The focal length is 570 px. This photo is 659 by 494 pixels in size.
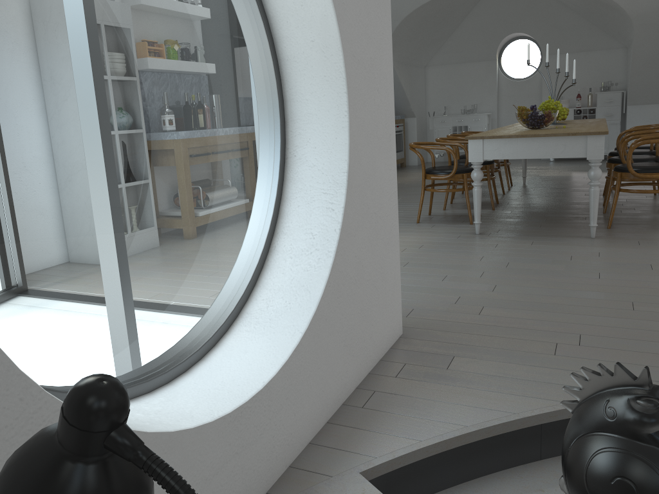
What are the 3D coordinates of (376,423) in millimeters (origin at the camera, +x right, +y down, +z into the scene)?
(156, 646, 1903)

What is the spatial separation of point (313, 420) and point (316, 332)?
0.28m

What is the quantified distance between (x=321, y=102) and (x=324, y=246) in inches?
20.5

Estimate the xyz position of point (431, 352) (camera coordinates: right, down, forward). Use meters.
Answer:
(0.44, 0.52, 2.44)

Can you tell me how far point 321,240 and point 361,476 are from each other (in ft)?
2.54

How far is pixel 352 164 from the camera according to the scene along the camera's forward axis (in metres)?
2.06

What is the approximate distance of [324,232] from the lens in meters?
2.01

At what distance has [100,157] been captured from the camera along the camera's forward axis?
680 inches

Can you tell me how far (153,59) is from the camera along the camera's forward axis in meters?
34.3

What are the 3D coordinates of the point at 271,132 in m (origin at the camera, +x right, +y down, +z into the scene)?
(-1.79, -2.98, 17.49)

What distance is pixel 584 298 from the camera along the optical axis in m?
2.99

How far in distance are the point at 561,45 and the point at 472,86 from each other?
1703 millimetres

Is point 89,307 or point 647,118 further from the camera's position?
point 89,307

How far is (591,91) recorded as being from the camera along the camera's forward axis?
33.2ft

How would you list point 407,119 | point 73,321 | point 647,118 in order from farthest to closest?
point 73,321, point 407,119, point 647,118

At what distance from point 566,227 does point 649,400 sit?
364 centimetres

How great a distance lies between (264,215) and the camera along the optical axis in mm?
17693

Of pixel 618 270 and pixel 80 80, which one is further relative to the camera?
pixel 80 80

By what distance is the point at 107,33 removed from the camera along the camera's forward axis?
4199cm

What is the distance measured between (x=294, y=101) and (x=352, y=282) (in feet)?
2.30

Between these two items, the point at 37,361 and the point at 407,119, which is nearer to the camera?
the point at 407,119

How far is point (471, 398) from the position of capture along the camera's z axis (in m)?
2.03

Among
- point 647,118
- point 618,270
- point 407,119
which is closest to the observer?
point 618,270
